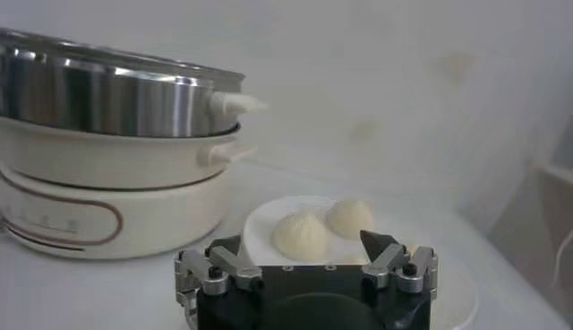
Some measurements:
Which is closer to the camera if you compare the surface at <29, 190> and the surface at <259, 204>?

The surface at <29, 190>

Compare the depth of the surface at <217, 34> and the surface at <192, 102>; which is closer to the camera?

The surface at <192, 102>

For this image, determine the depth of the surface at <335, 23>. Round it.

66cm

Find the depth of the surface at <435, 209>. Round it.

70cm

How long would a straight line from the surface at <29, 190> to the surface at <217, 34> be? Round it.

56cm

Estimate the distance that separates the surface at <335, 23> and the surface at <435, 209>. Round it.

49cm

